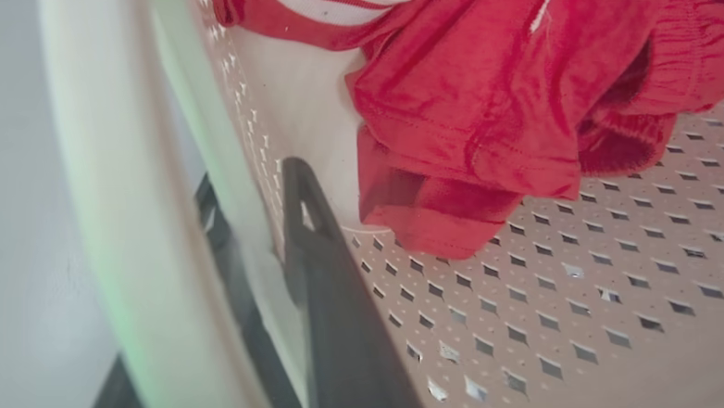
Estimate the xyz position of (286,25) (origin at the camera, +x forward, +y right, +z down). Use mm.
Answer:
(196, -33, -80)

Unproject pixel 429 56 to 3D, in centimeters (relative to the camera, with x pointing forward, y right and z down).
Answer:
(20.2, 2.9, -6.5)

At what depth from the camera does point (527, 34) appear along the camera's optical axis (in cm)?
20.1

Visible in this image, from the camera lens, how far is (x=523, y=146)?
0.22m

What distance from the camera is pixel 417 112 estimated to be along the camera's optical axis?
210 mm

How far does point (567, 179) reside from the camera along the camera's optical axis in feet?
0.73

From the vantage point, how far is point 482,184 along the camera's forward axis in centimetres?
22.8

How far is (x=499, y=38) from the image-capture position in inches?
7.89

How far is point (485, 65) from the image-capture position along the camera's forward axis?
201mm

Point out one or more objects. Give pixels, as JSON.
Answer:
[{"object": "white handle", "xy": [88, 103]}, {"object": "perforated wall", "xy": [606, 269]}]

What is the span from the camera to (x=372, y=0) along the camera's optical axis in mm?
194
